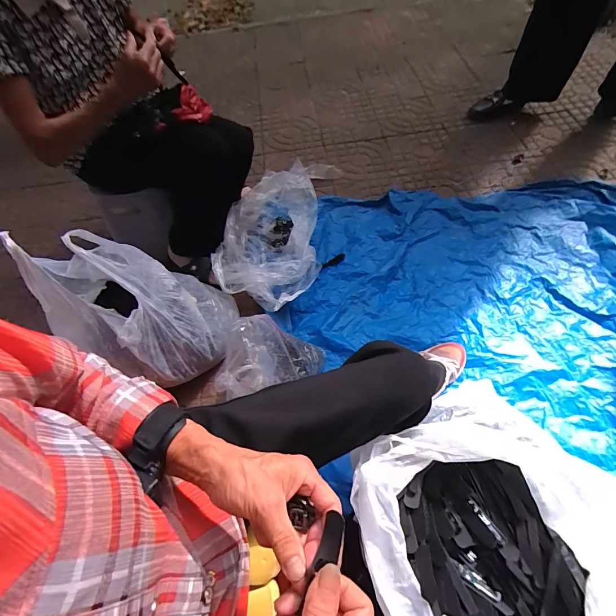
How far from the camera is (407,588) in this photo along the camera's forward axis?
359mm

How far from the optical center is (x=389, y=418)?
0.420 m

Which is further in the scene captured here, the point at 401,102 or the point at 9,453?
the point at 401,102

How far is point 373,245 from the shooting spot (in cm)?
107.6

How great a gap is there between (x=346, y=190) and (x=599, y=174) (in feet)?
2.971

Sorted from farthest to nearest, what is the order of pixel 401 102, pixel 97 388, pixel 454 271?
pixel 401 102 → pixel 454 271 → pixel 97 388

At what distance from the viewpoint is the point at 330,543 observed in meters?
0.267

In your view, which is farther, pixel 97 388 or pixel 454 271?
pixel 454 271

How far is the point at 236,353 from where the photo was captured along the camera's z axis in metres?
0.742

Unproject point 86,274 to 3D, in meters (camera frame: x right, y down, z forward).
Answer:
(-0.522, -0.079, 0.806)

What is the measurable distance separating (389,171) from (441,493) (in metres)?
1.165

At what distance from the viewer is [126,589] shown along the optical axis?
0.197 m

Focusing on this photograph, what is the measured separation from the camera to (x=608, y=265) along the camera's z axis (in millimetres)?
983

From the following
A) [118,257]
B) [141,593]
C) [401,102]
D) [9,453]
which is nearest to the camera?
[9,453]

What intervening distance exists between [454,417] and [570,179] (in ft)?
3.841

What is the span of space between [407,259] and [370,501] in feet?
2.594

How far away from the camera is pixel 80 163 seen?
845 millimetres

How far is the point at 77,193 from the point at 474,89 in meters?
1.750

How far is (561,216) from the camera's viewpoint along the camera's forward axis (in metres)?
1.112

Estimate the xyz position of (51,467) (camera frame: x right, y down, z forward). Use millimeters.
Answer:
(-135, 84, 180)

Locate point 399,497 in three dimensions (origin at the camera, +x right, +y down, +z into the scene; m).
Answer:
(0.115, 0.238, 0.430)

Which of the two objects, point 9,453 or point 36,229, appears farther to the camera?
point 36,229

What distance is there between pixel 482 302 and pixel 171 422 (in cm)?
90.7
